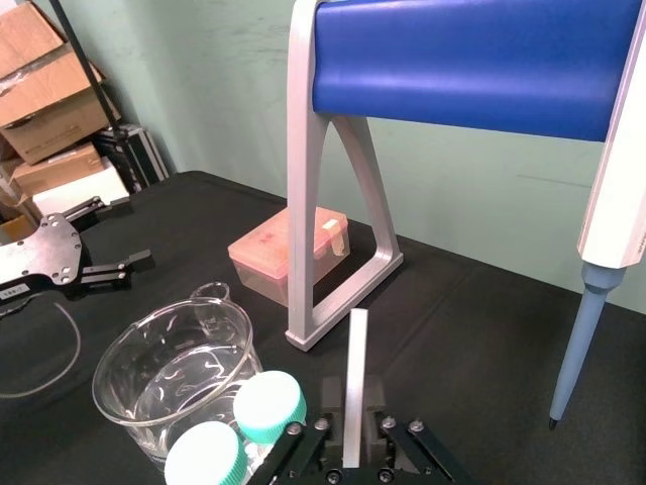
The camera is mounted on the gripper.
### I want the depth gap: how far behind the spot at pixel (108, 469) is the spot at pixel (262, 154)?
Roughly 31.5 in

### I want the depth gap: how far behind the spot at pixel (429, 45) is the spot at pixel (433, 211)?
Roughly 22.9 in

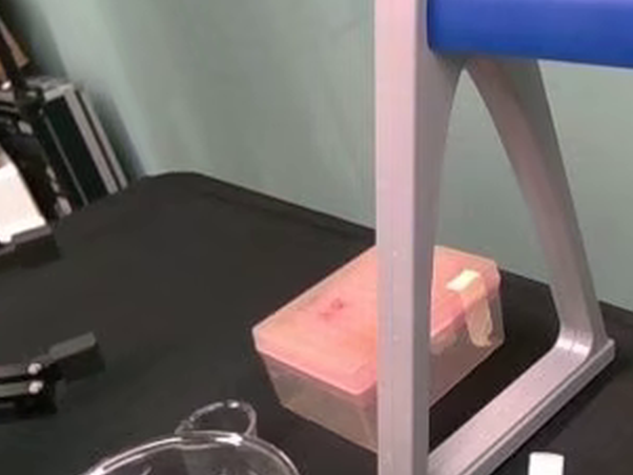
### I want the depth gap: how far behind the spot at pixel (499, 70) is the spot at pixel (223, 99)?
Roughly 38.8 in

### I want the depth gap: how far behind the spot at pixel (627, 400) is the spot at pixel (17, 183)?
Roughly 48.5 in

